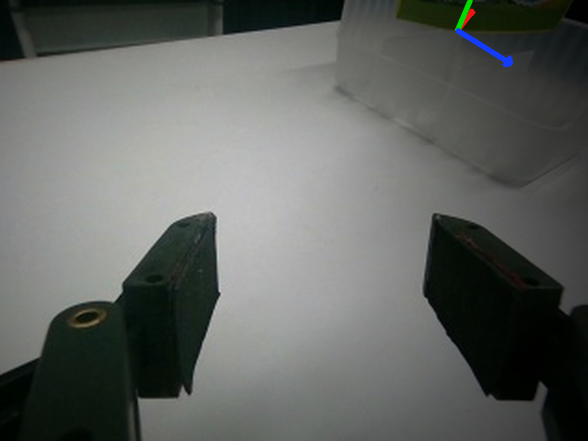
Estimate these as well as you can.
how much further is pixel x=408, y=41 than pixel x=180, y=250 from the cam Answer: 35.3cm
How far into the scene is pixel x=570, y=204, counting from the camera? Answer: 37.2cm
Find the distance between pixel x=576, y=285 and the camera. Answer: 29.3cm
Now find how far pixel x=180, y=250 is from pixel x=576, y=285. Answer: 31.4cm
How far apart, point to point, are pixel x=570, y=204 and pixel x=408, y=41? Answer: 23.1cm
